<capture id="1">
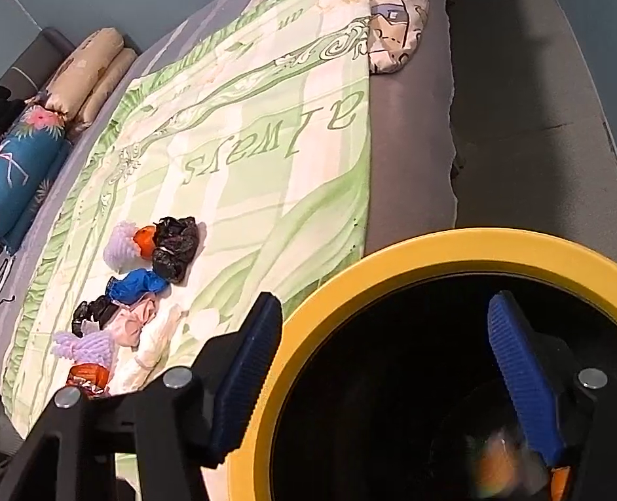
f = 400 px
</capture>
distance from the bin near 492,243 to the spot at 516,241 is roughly 1.3 centimeters
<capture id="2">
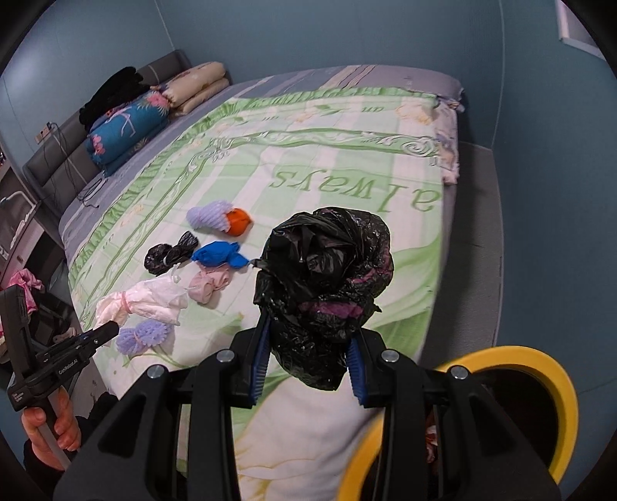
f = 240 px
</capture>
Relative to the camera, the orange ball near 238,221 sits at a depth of 41.1 centimeters.
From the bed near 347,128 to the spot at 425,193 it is 30.5 centimeters.
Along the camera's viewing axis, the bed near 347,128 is 55.9 centimeters out.
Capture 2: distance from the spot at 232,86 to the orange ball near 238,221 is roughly 189.7 centimeters
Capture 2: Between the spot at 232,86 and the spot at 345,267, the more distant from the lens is the spot at 232,86.
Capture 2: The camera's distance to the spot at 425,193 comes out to 37.8 centimeters.
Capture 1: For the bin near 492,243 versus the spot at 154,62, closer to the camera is the bin near 492,243.
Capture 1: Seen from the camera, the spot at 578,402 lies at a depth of 6.7 centimeters.
